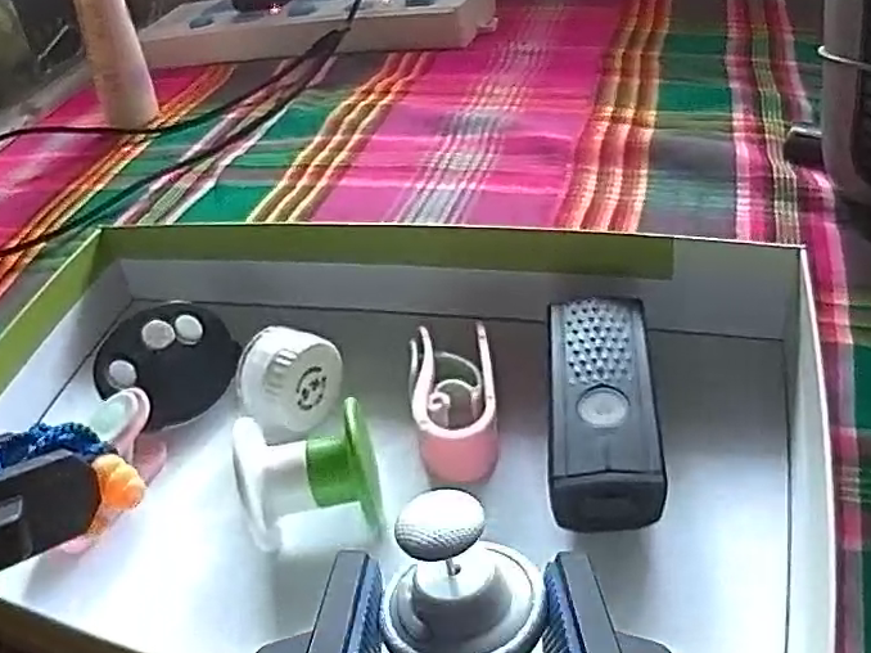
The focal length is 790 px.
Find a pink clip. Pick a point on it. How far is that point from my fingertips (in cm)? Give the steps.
Where the fingertips would meet: pixel (459, 595), depth ~ 12.9 cm
Pink clip: pixel (455, 411), depth ~ 21.1 cm
Ahead = object depth - fingertip depth = 21.1 - 12.9 = 8.2 cm
Right of the fingertips ~ 0.0 cm
Down from the fingertips ~ -2.7 cm
Straight-line distance = sqrt(ahead**2 + right**2 + down**2) = sqrt(8.2**2 + 0.0**2 + (-2.7)**2) = 8.6 cm
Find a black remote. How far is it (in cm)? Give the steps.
Position in the image: (604, 405)
Edges: (550, 415), (657, 415)
Span in the image = 657 - 550 = 107 px
Real span ~ 2.6 cm
Depth = focal length * real span / span in the image = 790 * 2.6 / 107 = 19.2 cm
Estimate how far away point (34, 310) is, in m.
0.239
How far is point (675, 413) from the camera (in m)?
0.211
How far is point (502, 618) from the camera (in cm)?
11.0
